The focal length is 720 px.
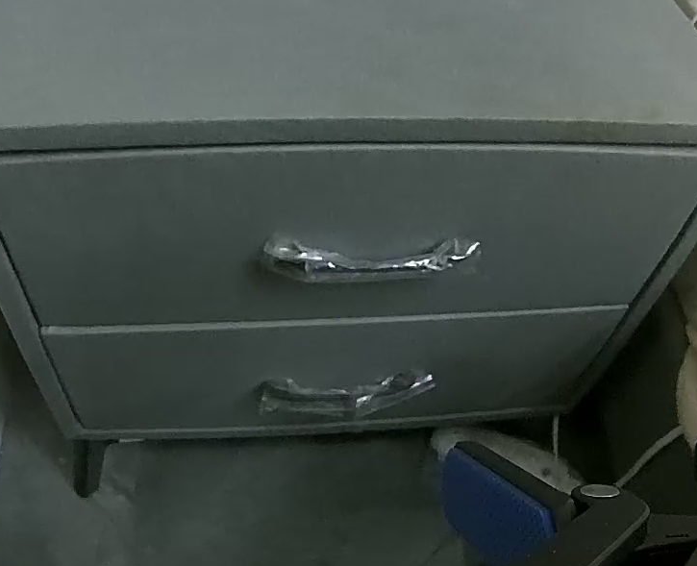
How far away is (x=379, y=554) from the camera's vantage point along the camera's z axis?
34.46 inches

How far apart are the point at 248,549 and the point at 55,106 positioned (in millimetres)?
621

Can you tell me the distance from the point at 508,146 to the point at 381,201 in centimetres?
10.5

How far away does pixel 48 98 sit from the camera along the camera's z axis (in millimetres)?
447

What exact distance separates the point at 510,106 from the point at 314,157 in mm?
147

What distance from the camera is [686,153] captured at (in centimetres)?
55.4

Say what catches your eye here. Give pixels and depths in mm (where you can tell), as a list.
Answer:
- bottom drawer (328, 371)
- plastic-wrapped handle (371, 267): 590 mm
- grey nightstand (328, 44)

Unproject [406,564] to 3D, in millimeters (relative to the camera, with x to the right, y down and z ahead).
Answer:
(84, 356, 872)

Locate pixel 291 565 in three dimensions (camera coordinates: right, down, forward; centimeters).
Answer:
(-6.1, 35.3, 85.5)

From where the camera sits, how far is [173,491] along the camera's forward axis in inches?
34.93

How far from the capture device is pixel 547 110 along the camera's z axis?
1.659ft

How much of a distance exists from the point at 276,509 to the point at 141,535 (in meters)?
0.175

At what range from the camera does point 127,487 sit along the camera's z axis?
879mm

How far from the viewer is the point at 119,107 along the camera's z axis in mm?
450

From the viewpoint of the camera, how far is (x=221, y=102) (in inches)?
18.22
